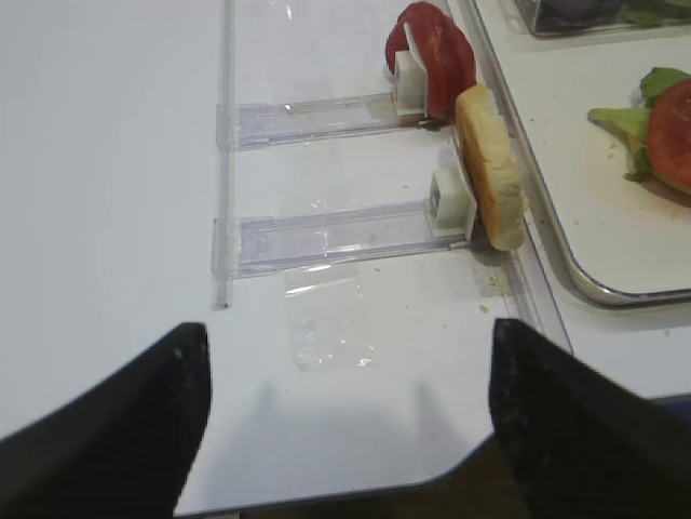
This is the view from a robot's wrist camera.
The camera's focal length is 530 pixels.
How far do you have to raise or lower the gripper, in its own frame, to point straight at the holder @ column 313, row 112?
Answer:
up 0.022 meters
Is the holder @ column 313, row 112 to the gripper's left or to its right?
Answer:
left
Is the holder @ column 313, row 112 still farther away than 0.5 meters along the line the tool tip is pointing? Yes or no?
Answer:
no
